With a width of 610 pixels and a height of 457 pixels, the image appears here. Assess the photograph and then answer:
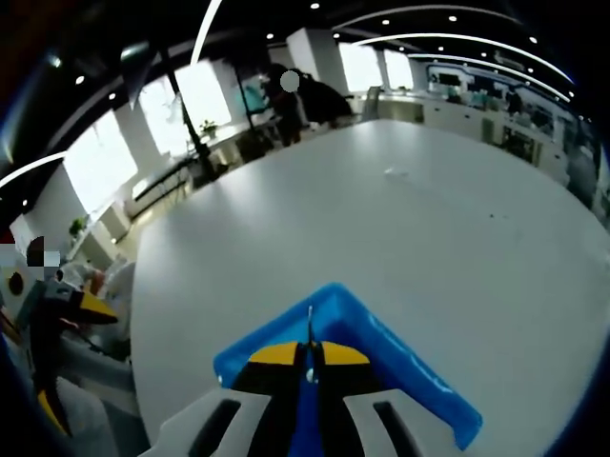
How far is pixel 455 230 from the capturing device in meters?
0.238

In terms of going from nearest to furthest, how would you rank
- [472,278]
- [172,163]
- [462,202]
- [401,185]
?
[472,278] → [462,202] → [401,185] → [172,163]

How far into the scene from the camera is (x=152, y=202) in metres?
3.021

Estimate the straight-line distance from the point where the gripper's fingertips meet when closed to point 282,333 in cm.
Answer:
3.9

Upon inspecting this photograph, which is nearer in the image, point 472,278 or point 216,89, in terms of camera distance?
point 472,278

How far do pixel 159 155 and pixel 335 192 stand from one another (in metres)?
3.944

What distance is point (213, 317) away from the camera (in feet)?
0.730

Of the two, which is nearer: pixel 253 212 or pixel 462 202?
pixel 462 202

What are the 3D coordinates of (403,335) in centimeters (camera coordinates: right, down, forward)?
(9.2, 8.8, 16.3)

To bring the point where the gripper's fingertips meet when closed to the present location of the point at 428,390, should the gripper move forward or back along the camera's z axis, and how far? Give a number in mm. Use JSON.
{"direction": "back", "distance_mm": 32}

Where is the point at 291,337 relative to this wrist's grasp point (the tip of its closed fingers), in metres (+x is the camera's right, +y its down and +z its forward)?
(-0.018, 0.019, 0.034)

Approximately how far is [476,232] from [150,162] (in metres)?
4.256

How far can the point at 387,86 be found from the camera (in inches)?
133.97

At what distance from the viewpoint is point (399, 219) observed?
0.283 meters

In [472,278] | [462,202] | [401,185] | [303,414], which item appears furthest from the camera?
[401,185]

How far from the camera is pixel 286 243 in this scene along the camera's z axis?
0.296 m

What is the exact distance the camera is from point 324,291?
161 mm

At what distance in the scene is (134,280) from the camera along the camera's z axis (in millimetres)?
317

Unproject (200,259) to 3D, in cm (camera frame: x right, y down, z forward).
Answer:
(-18.5, 2.8, 31.5)

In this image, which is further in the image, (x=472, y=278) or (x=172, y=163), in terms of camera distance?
(x=172, y=163)

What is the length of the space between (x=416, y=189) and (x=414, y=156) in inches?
7.50

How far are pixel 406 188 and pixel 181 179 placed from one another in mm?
4028

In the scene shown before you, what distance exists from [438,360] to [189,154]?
31.38 inches

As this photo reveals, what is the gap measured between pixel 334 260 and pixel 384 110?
329.9 centimetres

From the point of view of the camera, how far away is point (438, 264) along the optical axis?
0.687 ft

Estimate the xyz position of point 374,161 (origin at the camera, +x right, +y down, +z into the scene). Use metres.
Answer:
(0.166, -0.205, 0.456)

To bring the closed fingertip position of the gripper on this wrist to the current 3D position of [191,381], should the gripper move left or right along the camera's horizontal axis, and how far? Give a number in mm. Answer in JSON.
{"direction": "left", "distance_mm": 134}
